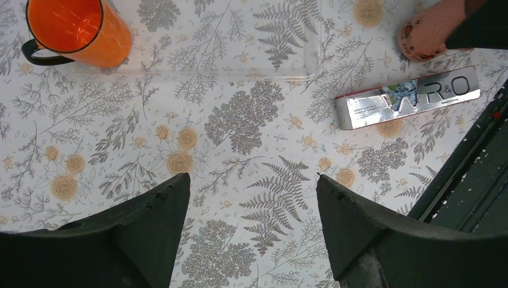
Q: Which way to the orange mug from the tool tip, left or right?
A: Left.
Q: What is the depth gap between the gripper fingertips and the orange mug, along the approach direction only in cm?
A: 28 cm.
